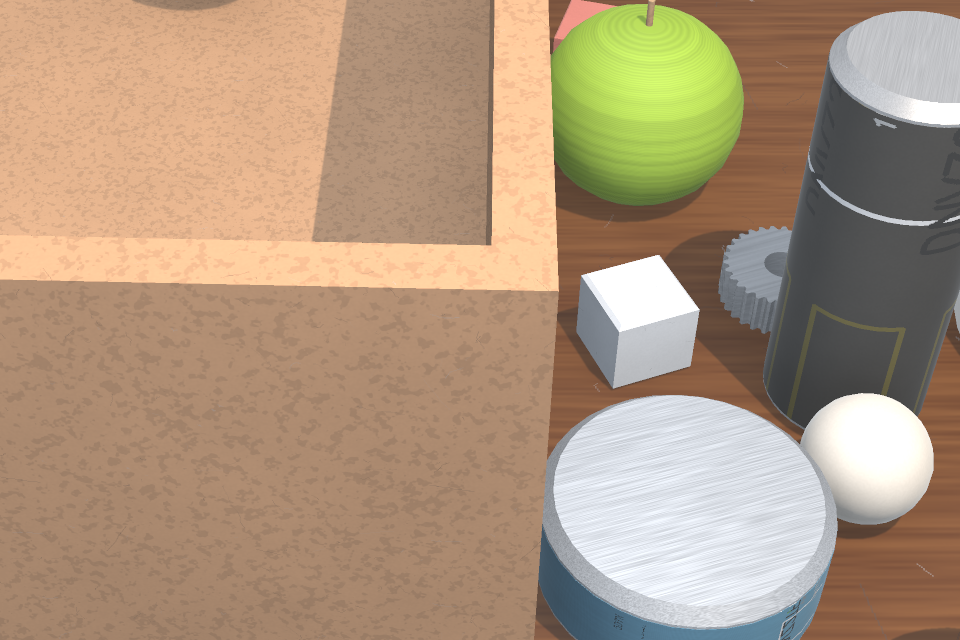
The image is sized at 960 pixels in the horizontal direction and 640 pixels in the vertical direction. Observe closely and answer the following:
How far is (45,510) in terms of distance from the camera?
336mm

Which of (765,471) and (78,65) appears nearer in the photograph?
(765,471)

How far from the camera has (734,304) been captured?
20.72 inches

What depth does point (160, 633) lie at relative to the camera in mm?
368

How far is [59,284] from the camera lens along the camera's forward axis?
0.945ft

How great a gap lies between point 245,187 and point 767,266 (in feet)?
0.65

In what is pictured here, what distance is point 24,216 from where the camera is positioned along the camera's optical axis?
0.56 meters

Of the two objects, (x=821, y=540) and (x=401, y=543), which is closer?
(x=401, y=543)

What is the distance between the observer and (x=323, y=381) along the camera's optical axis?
1.003 feet

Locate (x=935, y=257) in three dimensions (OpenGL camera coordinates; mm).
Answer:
(130, 18, -430)

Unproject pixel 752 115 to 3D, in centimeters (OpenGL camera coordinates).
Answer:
(11.2, 8.4, -61.8)

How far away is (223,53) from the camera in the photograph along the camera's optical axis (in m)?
0.64

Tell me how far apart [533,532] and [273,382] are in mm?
72

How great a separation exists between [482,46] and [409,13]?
41 millimetres

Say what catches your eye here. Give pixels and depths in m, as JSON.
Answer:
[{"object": "ball", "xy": [870, 456], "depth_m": 0.438}, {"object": "block", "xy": [636, 321], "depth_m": 0.486}]

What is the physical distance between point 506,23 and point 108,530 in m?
0.15

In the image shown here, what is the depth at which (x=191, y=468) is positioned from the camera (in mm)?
325

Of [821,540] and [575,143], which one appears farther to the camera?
[575,143]
